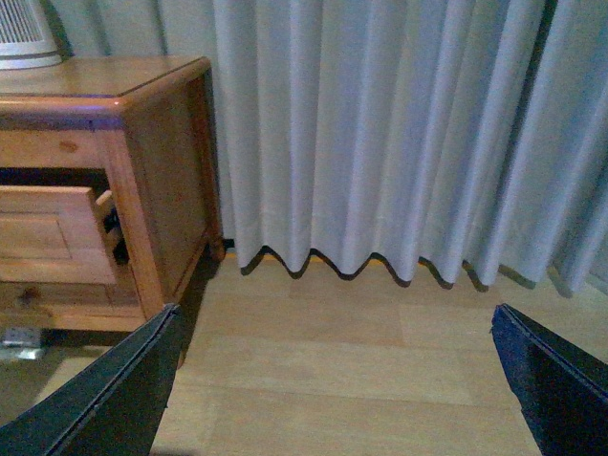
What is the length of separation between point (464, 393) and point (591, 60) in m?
0.670

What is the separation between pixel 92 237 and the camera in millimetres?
534

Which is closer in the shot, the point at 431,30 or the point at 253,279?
the point at 431,30

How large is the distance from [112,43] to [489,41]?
0.740 m

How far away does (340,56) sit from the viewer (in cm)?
74.4

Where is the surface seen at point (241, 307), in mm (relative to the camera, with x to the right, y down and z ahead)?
(-144, 183, 875)

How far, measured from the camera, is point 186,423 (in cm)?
63.7

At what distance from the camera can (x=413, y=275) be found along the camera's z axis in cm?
94.8

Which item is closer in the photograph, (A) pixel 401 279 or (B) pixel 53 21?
(B) pixel 53 21

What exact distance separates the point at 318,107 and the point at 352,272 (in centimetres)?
41.8

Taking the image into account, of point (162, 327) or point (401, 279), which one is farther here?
point (401, 279)

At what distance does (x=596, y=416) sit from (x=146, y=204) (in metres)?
0.553

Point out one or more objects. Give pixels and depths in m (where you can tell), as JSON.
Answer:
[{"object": "nightstand", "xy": [162, 171]}, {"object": "drawer", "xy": [46, 233], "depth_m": 0.532}]

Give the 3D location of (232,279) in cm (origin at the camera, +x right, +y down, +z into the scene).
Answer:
(-17.9, 13.0, 95.8)

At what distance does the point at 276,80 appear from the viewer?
2.517ft

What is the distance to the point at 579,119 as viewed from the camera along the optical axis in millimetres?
750

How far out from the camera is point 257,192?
2.957 feet

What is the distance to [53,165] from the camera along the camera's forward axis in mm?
501
